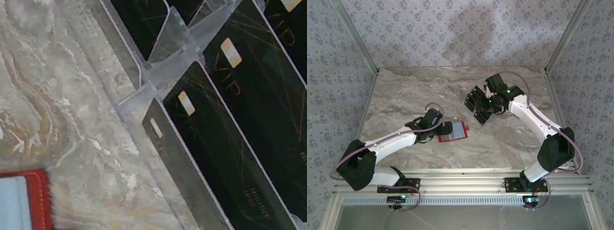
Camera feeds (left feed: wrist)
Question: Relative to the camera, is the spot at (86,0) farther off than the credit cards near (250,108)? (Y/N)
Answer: Y

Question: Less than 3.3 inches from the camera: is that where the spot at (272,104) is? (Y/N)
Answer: N

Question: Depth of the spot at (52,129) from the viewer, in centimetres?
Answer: 27.1 centimetres

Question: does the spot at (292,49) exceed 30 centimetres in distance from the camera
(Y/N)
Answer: N

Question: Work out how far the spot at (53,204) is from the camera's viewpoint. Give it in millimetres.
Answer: 267 millimetres

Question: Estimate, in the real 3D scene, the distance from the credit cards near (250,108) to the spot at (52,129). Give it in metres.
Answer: 0.134 metres

